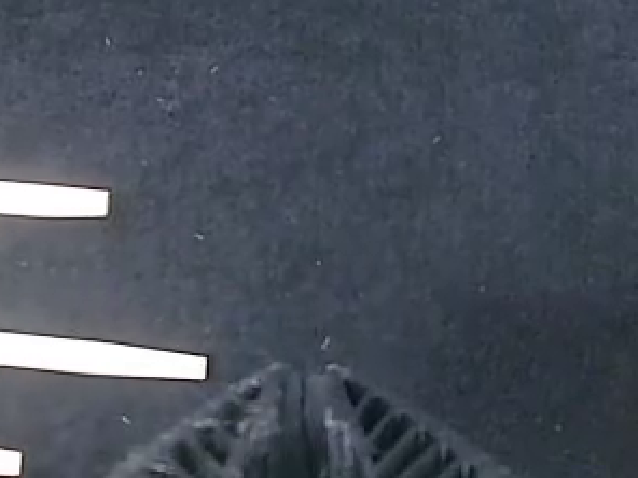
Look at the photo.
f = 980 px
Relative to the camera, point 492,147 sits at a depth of 178 mm.
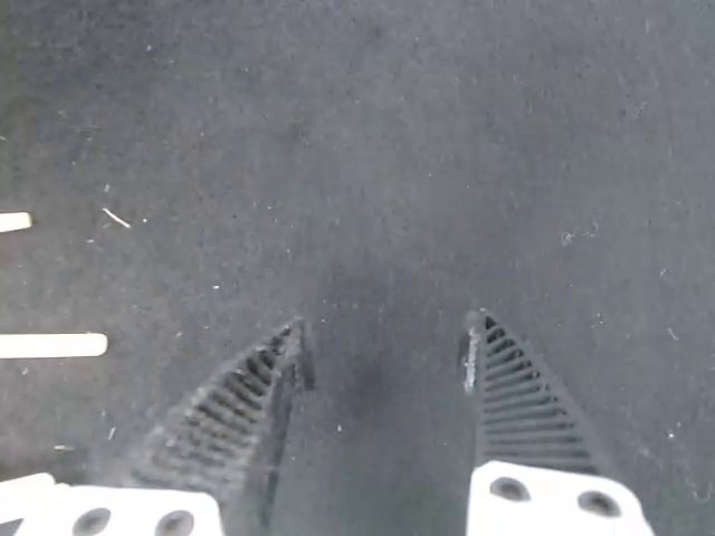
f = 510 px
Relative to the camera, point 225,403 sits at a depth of 96 mm.
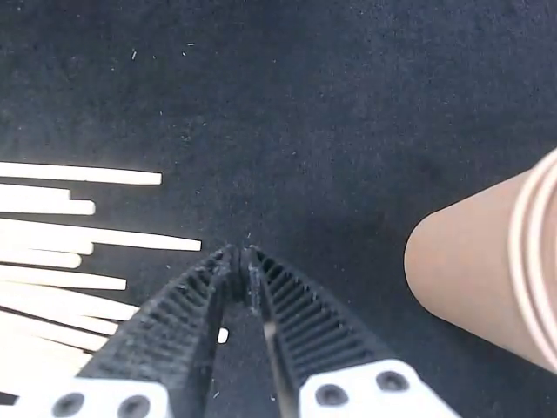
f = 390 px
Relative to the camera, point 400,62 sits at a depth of 188 mm.
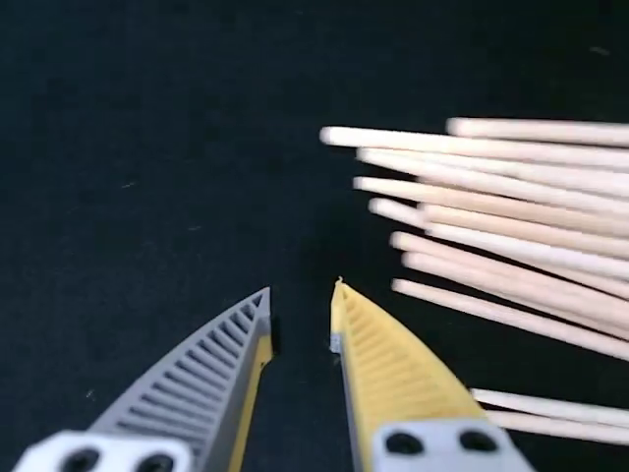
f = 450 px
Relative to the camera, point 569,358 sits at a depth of 148 mm.
